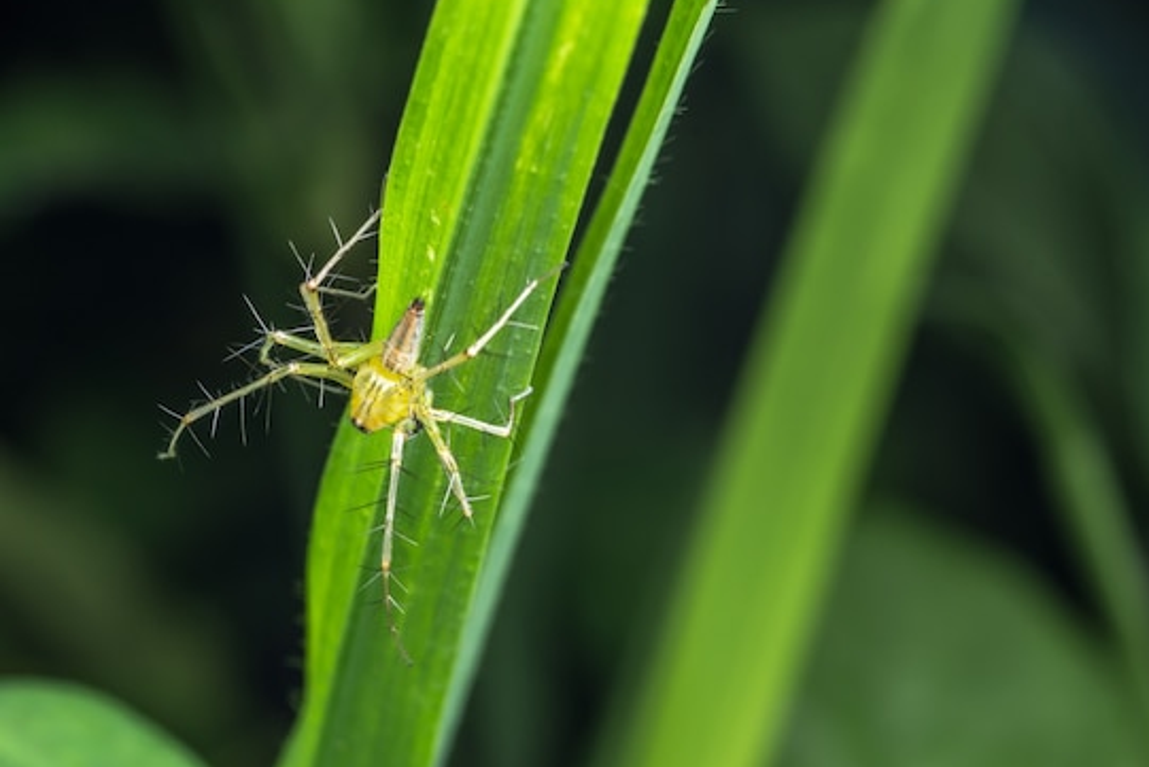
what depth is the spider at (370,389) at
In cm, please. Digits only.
12.2

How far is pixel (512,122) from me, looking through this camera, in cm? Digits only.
9.3

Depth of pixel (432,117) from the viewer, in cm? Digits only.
9.3

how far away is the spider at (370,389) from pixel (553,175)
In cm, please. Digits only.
3.2

